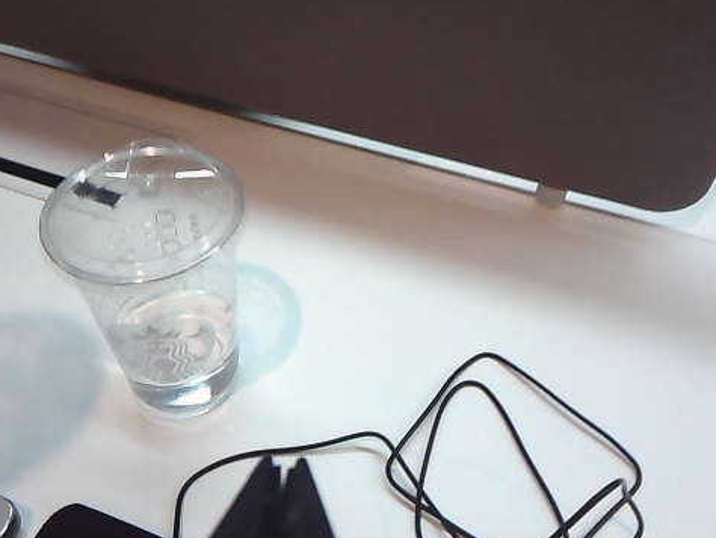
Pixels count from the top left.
**Question:** how far ahead of the gripper tips is the cup along its axis
Give it in centimetres. Number only.
**Answer:** 21

**Question:** what sideways move puts the gripper in line with the cup? Give it in centimetres. Number only. Count right as positive.
**Answer:** -10

